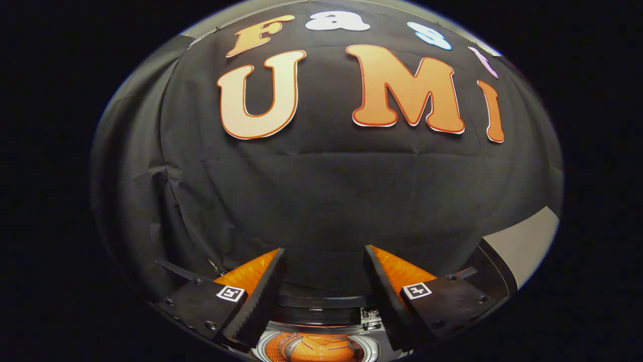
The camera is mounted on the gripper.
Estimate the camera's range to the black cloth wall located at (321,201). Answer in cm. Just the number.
48.6
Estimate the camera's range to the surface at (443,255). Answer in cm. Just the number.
50.3
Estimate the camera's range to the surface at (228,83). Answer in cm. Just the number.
39.1
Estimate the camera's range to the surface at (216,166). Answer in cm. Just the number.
50.6
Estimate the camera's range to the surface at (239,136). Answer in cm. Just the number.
44.8
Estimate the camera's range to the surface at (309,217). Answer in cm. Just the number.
51.2
